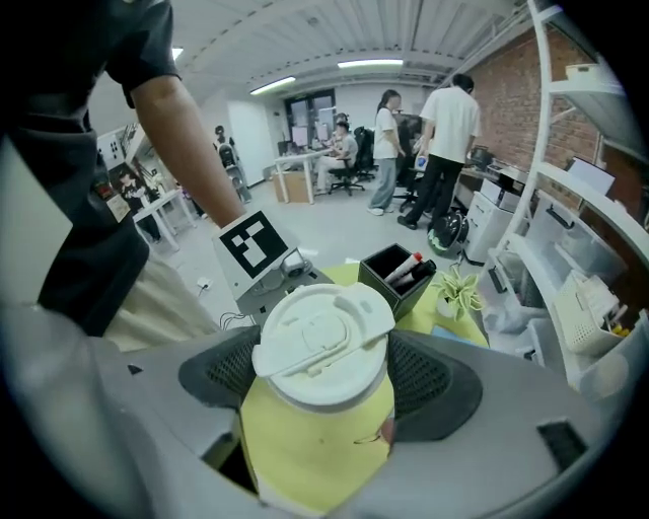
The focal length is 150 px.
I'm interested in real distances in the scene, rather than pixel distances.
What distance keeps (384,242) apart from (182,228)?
3.748 metres

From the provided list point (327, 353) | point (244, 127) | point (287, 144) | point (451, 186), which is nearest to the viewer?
point (327, 353)

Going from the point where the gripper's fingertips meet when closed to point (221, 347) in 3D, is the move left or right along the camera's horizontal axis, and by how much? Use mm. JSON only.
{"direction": "left", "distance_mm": 38}

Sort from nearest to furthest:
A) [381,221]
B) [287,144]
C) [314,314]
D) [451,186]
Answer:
[314,314] < [451,186] < [381,221] < [287,144]

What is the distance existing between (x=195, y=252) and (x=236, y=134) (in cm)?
317.8

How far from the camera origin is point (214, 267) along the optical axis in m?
1.508

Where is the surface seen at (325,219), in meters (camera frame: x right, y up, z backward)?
(0.013, 0.489, -2.030)

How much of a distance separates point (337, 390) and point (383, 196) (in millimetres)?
2212

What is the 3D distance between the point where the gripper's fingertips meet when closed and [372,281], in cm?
13.9

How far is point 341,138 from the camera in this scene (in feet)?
7.424

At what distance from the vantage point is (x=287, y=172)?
2.316 metres

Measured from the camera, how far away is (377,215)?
197.5 cm

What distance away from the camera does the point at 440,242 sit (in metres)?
1.225

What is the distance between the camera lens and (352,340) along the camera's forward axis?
7.7 centimetres

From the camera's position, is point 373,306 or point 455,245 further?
point 455,245

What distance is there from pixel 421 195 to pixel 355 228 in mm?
821

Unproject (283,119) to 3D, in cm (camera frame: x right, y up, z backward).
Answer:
(-135.8, 458.5, -403.9)

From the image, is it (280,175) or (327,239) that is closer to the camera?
(327,239)

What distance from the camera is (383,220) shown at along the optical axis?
1863 millimetres

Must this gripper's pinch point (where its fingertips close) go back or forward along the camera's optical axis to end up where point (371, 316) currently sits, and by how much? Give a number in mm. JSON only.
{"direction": "back", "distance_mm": 24}

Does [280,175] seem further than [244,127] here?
No

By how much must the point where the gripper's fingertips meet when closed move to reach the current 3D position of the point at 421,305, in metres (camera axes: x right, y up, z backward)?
(0.216, -0.055, -0.183)

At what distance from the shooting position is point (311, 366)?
67mm

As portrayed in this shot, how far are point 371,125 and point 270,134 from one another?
3070mm

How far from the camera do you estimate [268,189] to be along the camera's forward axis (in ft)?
11.606

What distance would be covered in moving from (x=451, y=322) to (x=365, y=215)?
1.920m

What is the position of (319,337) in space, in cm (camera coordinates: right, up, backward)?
(-0.2, -5.0, -8.8)
